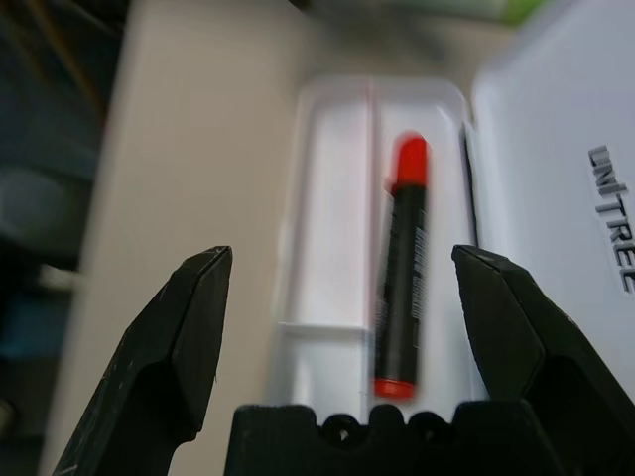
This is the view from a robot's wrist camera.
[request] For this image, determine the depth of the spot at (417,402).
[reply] 150mm
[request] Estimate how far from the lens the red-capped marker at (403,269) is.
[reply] 162mm
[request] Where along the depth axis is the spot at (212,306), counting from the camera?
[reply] 104mm
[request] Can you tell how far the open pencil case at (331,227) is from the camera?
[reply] 185mm
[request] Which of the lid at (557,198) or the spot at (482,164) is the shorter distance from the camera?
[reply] the lid at (557,198)
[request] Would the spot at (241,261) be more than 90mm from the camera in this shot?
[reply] yes
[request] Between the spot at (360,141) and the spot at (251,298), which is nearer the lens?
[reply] the spot at (251,298)
